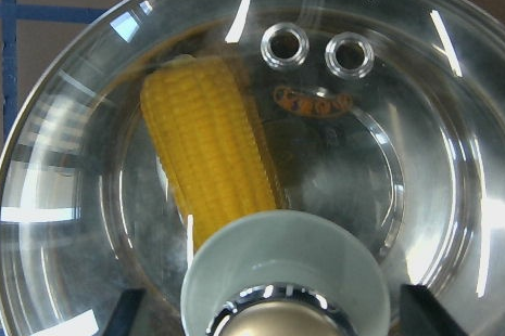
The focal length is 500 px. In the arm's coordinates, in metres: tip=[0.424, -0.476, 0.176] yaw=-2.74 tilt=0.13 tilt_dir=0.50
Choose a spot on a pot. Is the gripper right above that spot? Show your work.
Pot: at (408, 125)
Where the gripper would land: (271, 304)
Error right in the picture ≈ 0.064 m
Error up in the picture ≈ 0.044 m
Picture right, in the arm's axes = (cos(yaw), sin(yaw)) = (cos(-2.74), sin(-2.74)) = (-0.920, -0.391)
Picture up, in the arm's axes = (-sin(yaw), cos(yaw)) = (0.391, -0.920)
Move = error right × picture right + error up × picture up = 0.064 × (-0.920, -0.391) + 0.044 × (0.391, -0.920) = (-0.042, -0.066) m
New position = tip + move = (0.424, -0.476) + (-0.042, -0.066) = (0.382, -0.542) m
Distance to move = √((-0.042)² + (-0.066)²) = 0.078 m
Lined up (within 0.02 m)? 0.078 ≥ 0.02, so no
